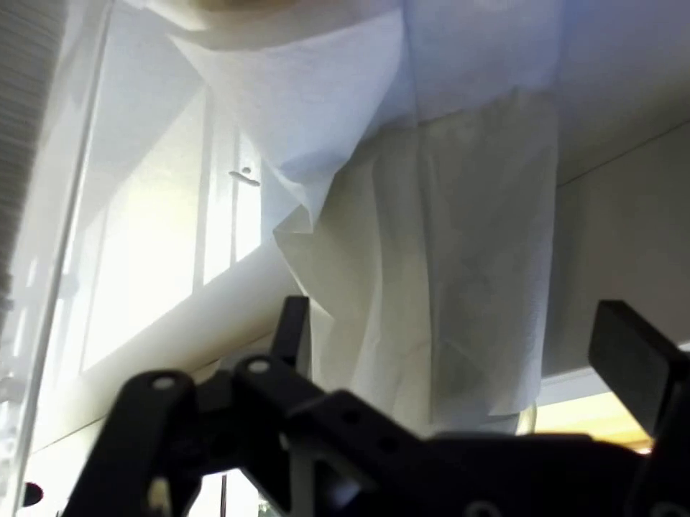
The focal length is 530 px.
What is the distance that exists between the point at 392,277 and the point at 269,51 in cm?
11.2

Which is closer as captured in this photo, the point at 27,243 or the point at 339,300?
the point at 27,243

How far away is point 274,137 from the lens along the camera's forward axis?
193 millimetres

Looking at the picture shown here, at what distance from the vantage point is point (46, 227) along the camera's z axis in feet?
0.48

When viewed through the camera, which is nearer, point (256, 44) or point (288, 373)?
point (288, 373)

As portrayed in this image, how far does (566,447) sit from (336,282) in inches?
6.55

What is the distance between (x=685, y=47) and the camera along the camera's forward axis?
0.21 metres

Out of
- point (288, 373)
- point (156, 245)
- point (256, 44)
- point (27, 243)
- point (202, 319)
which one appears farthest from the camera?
point (202, 319)

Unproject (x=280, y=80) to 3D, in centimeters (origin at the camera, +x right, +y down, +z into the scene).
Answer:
(-2.1, -5.8, 17.3)

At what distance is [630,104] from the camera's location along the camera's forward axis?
0.24 m

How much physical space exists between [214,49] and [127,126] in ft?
0.32

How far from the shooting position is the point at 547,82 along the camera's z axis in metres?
0.21

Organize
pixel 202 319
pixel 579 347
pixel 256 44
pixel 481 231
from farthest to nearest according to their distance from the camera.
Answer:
pixel 202 319 > pixel 579 347 > pixel 481 231 > pixel 256 44

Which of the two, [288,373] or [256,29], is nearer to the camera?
[288,373]

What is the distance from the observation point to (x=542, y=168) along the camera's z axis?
226 mm

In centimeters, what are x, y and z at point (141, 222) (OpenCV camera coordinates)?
(-12.1, -2.1, 31.6)

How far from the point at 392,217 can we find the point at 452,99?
0.184 feet

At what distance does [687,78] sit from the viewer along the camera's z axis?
0.23m

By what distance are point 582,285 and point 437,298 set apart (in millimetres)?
98

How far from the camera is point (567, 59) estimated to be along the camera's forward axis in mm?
213

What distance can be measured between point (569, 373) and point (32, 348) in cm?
24.4

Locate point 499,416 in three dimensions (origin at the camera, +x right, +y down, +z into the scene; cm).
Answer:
(7.1, 7.2, 24.0)

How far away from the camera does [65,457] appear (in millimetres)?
844
